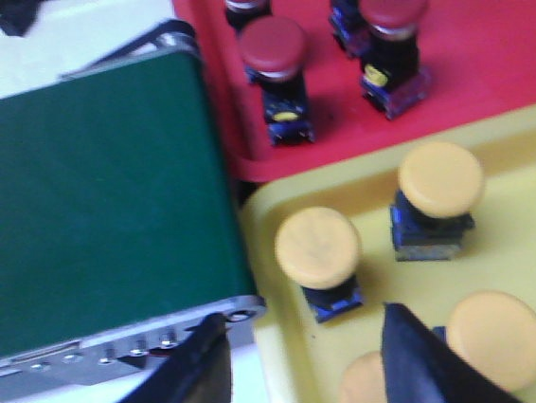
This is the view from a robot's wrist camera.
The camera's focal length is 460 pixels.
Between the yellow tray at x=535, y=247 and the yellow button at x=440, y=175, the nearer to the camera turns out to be the yellow button.
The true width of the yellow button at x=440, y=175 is 3.8 cm.
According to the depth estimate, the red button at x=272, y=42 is 26.2 cm from the camera.
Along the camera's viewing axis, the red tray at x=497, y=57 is 34.4 cm out.
